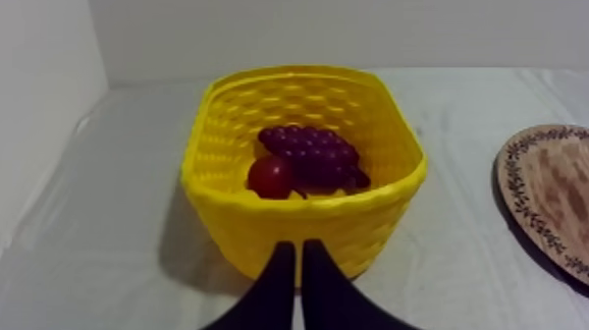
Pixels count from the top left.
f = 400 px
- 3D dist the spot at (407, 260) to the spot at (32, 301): 36 centimeters
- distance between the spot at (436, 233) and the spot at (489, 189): 10 centimeters
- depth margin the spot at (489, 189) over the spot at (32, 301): 9 centimeters
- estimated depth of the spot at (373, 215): 26 centimeters
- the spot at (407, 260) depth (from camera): 34 centimeters
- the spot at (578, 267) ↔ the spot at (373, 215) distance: 22 centimeters
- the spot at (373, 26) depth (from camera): 64 centimeters
